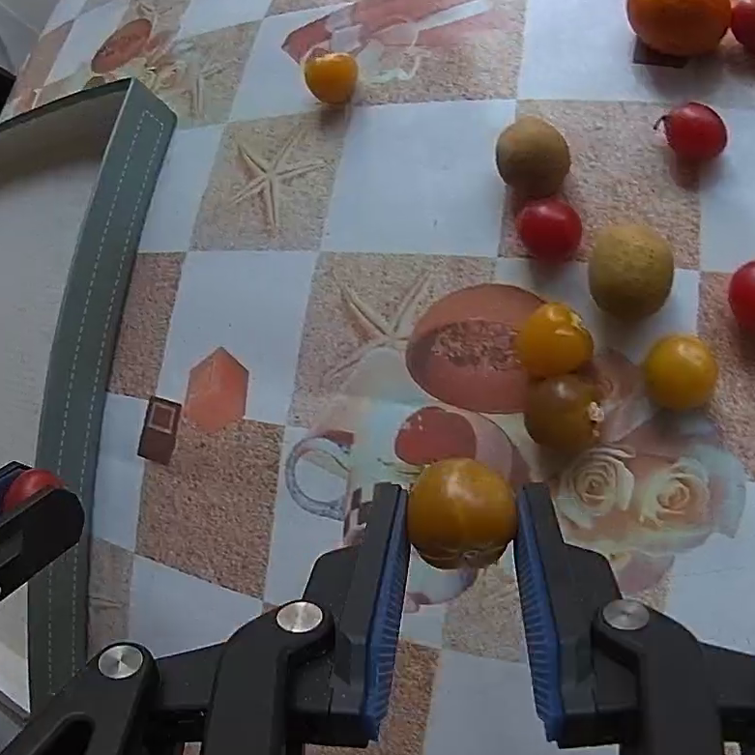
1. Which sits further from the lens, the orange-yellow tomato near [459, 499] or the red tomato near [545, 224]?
It would be the red tomato.
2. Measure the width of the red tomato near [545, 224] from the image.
Maybe 2.0cm.
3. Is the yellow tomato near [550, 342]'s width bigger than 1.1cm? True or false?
True.
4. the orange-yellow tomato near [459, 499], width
Probably around 2.1cm.
